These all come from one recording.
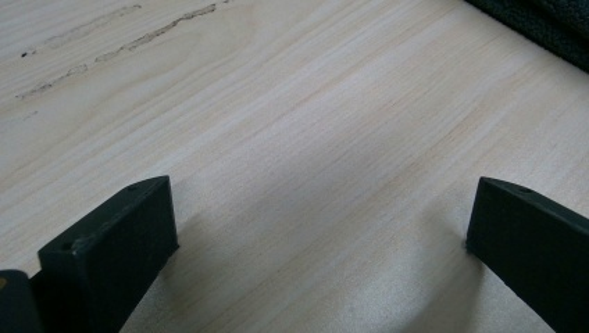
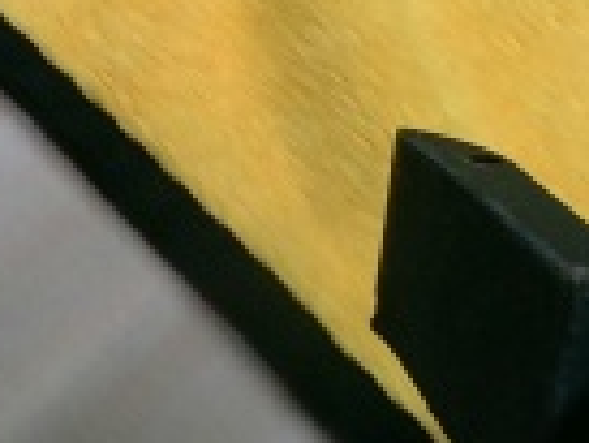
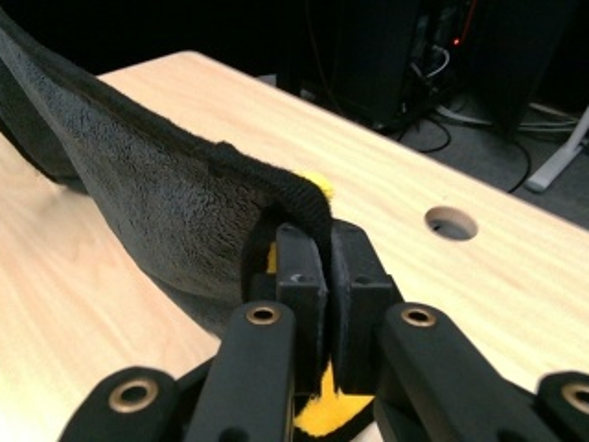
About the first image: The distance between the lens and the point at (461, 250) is 97 millimetres.
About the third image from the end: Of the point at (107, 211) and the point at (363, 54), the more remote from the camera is the point at (363, 54).
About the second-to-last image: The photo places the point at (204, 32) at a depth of 174 millimetres.
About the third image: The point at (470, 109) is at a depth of 2120 millimetres.
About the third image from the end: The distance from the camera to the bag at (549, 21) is 136 millimetres.
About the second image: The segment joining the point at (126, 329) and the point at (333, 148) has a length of 52 millimetres.
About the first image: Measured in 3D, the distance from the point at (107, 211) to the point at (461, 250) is 102 millimetres.
